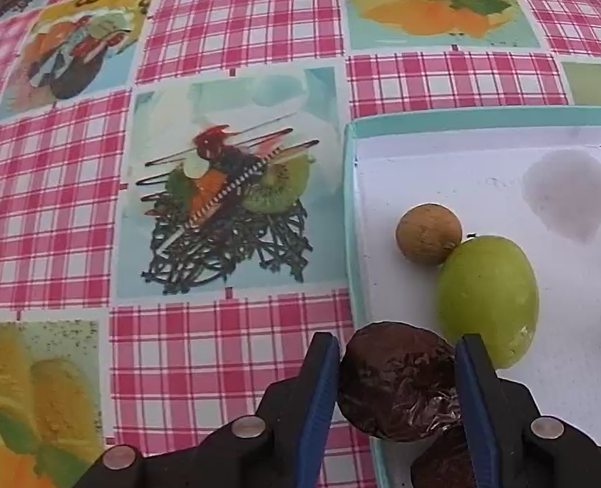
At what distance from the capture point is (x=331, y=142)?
0.678ft

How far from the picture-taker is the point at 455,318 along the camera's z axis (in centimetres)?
14.3

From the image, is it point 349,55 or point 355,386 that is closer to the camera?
point 355,386

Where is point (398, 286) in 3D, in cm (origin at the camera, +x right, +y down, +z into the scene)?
(4.0, 1.8, 17.7)

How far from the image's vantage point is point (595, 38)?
20.7 cm

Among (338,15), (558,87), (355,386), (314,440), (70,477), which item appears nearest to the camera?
(314,440)

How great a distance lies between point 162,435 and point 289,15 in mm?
229

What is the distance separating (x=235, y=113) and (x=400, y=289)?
121 millimetres

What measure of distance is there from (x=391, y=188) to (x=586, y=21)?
18.6 centimetres

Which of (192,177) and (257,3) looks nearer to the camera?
(192,177)

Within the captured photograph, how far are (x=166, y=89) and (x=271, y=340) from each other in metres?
0.147

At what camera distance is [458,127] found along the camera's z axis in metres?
0.180

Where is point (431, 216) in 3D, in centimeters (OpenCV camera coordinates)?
(5.0, -1.0, 16.2)

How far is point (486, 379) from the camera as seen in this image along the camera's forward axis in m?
0.083

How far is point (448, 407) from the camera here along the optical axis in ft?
0.375

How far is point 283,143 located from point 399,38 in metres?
0.089

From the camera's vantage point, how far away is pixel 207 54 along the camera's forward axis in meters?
0.229

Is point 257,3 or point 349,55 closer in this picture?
point 349,55

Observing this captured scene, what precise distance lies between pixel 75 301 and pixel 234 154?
0.107 metres

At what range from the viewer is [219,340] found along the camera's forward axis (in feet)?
0.593

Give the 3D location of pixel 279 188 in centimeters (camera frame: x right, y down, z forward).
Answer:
(-1.0, -2.5, 20.1)

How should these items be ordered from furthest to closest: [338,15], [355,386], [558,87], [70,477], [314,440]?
1. [338,15]
2. [558,87]
3. [70,477]
4. [355,386]
5. [314,440]

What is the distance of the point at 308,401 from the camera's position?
0.084 metres
